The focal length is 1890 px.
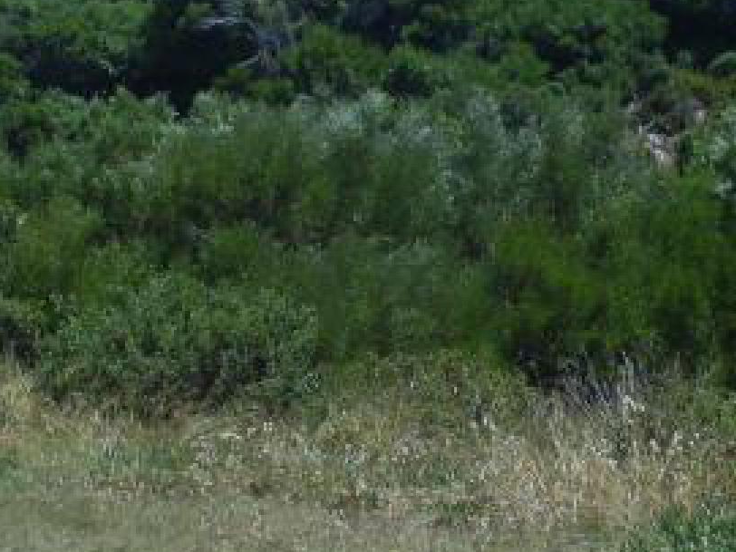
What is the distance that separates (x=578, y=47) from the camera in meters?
36.0

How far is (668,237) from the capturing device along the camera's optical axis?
56.3 feet

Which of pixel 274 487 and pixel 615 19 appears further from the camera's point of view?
pixel 615 19

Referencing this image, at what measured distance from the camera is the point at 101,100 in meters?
44.1

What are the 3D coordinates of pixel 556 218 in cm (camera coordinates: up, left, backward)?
(61, -202, -2030)

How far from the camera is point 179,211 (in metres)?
22.0

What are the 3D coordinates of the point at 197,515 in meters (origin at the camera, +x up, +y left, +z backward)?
(-1.72, 1.22, -13.64)

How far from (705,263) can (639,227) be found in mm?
1188

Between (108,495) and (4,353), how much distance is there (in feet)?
19.7

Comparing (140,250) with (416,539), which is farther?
(140,250)

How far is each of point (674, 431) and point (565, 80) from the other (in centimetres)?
2088

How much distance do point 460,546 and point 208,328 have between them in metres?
6.26

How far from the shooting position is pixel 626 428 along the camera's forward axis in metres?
13.9

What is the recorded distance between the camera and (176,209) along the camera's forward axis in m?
22.0

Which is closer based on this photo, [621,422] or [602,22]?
[621,422]

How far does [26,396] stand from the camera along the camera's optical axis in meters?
18.3

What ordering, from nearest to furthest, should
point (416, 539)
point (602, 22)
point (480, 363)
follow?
1. point (416, 539)
2. point (480, 363)
3. point (602, 22)

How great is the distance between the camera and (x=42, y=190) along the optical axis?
23.9 m

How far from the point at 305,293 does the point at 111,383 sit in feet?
7.54

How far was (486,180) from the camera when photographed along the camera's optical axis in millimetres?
21404

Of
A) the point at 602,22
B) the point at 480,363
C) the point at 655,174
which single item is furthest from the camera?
the point at 602,22

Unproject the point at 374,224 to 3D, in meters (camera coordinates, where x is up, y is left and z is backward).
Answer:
(0.59, -0.08, -21.68)

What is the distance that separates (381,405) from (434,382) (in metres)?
0.50
